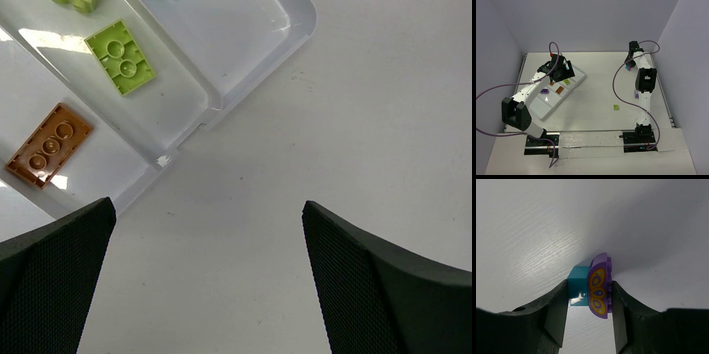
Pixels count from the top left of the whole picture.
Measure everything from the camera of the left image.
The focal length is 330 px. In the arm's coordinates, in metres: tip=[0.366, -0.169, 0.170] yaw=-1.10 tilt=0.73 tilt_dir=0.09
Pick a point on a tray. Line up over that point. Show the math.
Tray: at (247, 37)
Where the gripper would land: (159, 150)
Gap right in the image ≈ 0.080 m
Gap up in the image ≈ 0.100 m
Image right, in the arm's axes = (cos(yaw), sin(yaw)) = (cos(-1.10), sin(-1.10)) = (0.454, -0.891)
Image up, in the arm's axes = (-sin(yaw), cos(yaw)) = (0.891, 0.454)
Move = gap right × image right + gap up × image up = 0.080 × (0.454, -0.891) + 0.100 × (0.891, 0.454) = (0.125, -0.026) m
New position = tip + move = (0.366, -0.169) + (0.125, -0.026) = (0.491, -0.195) m
Length of the move = √(0.125² + (-0.026)²) = 0.128 m
Lined up already (within 0.02 m)? 0.128 ≥ 0.02, so no
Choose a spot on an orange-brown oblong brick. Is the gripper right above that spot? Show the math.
Orange-brown oblong brick: at (50, 145)
Where the gripper would land: (159, 150)
Gap right in the image ≈ -0.086 m
Gap up in the image ≈ 0.009 m
Image right, in the arm's axes = (cos(yaw), sin(yaw)) = (cos(-1.10), sin(-1.10)) = (0.454, -0.891)
Image up, in the arm's axes = (-sin(yaw), cos(yaw)) = (0.891, 0.454)
Move = gap right × image right + gap up × image up = -0.086 × (0.454, -0.891) + 0.009 × (0.891, 0.454) = (-0.031, 0.081) m
New position = tip + move = (0.366, -0.169) + (-0.031, 0.081) = (0.335, -0.088) m
Length of the move = √((-0.031)² + 0.081²) = 0.087 m
Lined up (within 0.02 m)? 0.087 ≥ 0.02, so no
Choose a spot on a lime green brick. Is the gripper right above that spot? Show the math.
Lime green brick: at (122, 56)
Where the gripper would land: (159, 150)
Gap right in the image ≈ -0.029 m
Gap up in the image ≈ 0.078 m
Image right, in the arm's axes = (cos(yaw), sin(yaw)) = (cos(-1.10), sin(-1.10)) = (0.454, -0.891)
Image up, in the arm's axes = (-sin(yaw), cos(yaw)) = (0.891, 0.454)
Move = gap right × image right + gap up × image up = -0.029 × (0.454, -0.891) + 0.078 × (0.891, 0.454) = (0.056, 0.061) m
New position = tip + move = (0.366, -0.169) + (0.056, 0.061) = (0.422, -0.108) m
Length of the move = √(0.056² + 0.061²) = 0.083 m
Lined up (within 0.02 m)? 0.083 ≥ 0.02, so no
